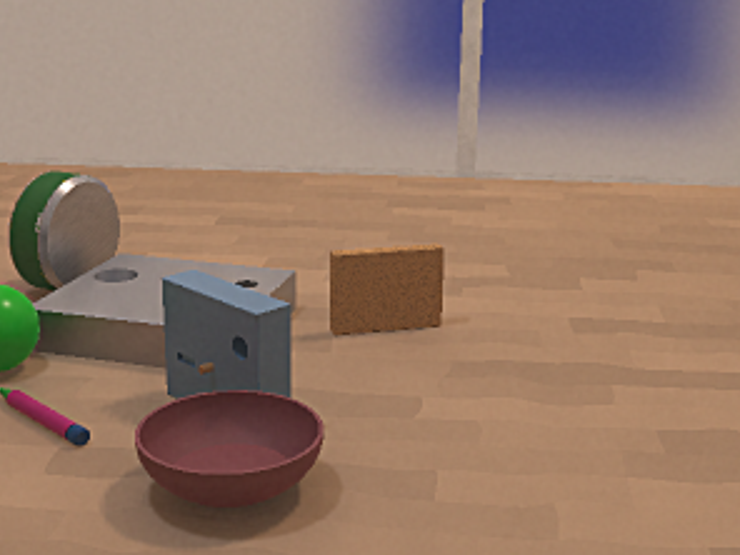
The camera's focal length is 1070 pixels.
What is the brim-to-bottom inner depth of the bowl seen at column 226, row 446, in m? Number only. 0.023
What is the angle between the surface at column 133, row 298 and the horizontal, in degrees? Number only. 0
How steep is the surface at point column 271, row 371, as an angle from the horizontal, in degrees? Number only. 90
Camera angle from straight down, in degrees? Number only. 72
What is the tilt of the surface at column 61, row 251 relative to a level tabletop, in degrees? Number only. 90
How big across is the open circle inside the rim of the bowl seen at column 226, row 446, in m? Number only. 0.083
